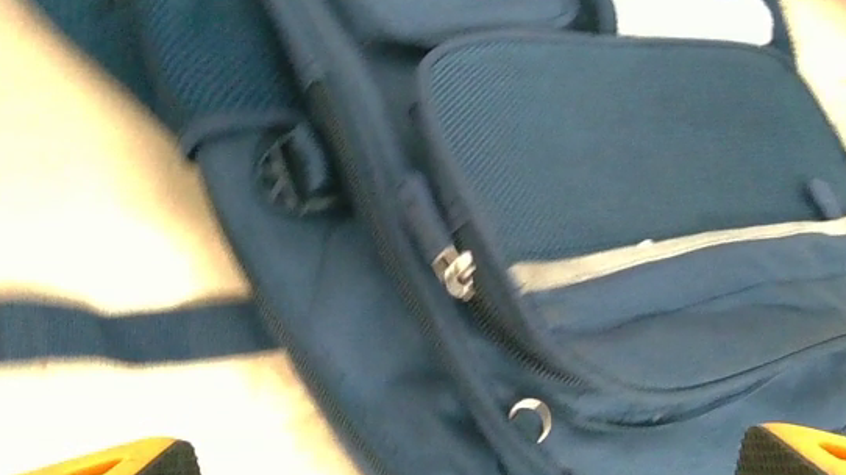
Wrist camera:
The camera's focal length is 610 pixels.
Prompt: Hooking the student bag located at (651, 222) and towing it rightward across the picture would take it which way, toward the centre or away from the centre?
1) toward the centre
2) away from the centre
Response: 2)

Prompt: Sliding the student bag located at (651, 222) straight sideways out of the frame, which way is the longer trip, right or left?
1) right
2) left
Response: 2)

